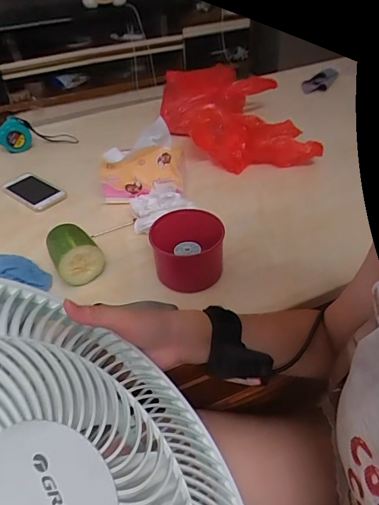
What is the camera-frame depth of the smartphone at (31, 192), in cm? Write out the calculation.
Edge pixels: (3, 186), (66, 196)
True size parallel to the image plane ~ 12.7 cm
Size in the image = sqrt((66 - 3)**2 + (196 - 186)**2) = 64 px
Focal length ~ 390 px
Distance from the camera = focal length * true size / size in the image = 390 * 12.7 / 64 = 77.4 cm
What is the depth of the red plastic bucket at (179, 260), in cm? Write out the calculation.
Edge pixels: (186, 209), (186, 293)
True size parallel to the image plane ~ 12.0 cm
Size in the image = 293 - 209 = 84 px
Distance from the camera = focal length * true size / size in the image = 390 * 12.0 / 84 = 55.7 cm
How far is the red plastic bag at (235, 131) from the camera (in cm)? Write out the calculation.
Edge pixels: (167, 72), (322, 154)
True size parallel to the image plane ~ 37.0 cm
Size in the image = sqrt((322 - 167)**2 + (154 - 72)**2) = 175 px
Distance from the camera = focal length * true size / size in the image = 390 * 37.0 / 175 = 82.5 cm
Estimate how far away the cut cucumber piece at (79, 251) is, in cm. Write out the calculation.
Edge pixels: (57, 225), (90, 282)
True size parallel to the image plane ~ 9.7 cm
Size in the image = sqrt((90 - 57)**2 + (282 - 225)**2) = 66 px
Distance from the camera = focal length * true size / size in the image = 390 * 9.7 / 66 = 57.3 cm
